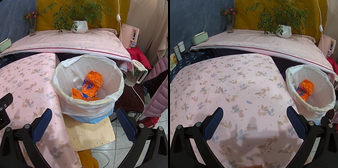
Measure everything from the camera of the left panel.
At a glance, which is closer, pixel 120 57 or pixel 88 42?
pixel 120 57

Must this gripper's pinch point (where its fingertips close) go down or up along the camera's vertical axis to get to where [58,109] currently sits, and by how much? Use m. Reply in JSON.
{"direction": "down", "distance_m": 0.024}

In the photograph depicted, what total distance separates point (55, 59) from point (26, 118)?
0.315 meters

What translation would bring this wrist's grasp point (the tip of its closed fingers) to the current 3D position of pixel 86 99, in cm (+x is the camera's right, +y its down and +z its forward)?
(0.9, 3.3, 24.9)

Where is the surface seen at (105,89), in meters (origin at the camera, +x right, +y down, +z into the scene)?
(0.110, 0.029, 0.392)

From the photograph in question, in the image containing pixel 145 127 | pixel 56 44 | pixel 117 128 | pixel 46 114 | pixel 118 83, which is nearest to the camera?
pixel 145 127

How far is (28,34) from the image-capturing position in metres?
0.896

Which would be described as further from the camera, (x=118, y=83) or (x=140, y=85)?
(x=140, y=85)

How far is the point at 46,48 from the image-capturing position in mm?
410

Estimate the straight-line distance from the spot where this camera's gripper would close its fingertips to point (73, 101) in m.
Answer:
0.068

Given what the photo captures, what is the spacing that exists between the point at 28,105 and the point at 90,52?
0.354 metres

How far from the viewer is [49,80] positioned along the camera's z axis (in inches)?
10.08

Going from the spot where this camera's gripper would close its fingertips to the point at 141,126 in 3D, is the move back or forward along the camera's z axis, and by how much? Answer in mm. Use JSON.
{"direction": "back", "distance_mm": 70}

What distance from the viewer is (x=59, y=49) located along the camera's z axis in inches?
15.78

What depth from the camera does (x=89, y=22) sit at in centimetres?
72.9

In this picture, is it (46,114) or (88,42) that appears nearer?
(46,114)

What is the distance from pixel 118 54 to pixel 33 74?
41.0 centimetres

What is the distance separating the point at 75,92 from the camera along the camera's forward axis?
34.8 centimetres

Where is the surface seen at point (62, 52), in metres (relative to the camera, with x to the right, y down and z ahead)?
(-0.121, -0.177, 0.409)

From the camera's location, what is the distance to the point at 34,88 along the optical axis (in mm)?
231

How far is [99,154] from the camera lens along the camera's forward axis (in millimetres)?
589

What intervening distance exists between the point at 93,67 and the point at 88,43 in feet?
0.597

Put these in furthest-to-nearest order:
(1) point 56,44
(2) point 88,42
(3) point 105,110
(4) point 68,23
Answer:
(4) point 68,23 → (2) point 88,42 → (1) point 56,44 → (3) point 105,110

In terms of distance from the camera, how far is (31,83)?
24.7cm

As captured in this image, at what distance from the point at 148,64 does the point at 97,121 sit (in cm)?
78.3

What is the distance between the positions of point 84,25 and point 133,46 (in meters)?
0.528

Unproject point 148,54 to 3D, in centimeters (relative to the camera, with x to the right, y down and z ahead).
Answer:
(86.0, -40.3, 76.7)
